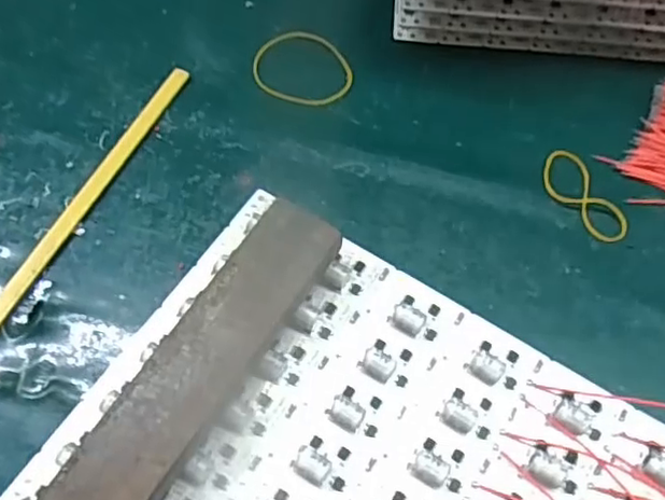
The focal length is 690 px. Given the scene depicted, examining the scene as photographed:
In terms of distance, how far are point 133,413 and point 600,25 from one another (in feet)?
1.013

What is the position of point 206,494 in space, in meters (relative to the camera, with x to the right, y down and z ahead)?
(-0.051, 0.098, 0.279)

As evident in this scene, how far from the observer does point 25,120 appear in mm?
362

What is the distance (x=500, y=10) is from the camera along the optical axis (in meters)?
0.375

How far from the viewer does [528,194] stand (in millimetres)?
351

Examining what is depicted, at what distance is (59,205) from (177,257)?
0.213 ft

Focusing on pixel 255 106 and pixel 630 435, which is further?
pixel 255 106

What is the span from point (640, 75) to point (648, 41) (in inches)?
0.74

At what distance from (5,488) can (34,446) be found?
1.9 centimetres

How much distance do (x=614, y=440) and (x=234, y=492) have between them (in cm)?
16.1

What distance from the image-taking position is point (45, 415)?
292mm

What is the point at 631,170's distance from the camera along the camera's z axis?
359 mm

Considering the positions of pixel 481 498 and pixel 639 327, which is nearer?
pixel 481 498

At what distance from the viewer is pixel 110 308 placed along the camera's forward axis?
1.033 ft

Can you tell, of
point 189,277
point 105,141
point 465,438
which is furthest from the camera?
point 105,141

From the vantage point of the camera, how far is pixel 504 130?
1.210 feet

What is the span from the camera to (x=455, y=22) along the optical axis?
382 millimetres

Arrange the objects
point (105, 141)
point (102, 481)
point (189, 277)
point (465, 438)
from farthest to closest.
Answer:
point (105, 141) > point (189, 277) > point (465, 438) > point (102, 481)

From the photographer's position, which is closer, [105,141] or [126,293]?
[126,293]

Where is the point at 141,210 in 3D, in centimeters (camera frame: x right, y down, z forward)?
(-9.4, -1.9, 33.9)

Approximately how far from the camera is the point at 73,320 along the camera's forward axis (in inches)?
12.23

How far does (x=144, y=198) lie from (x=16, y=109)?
91mm

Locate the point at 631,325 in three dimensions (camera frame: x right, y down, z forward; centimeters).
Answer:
(13.9, 3.5, 32.1)
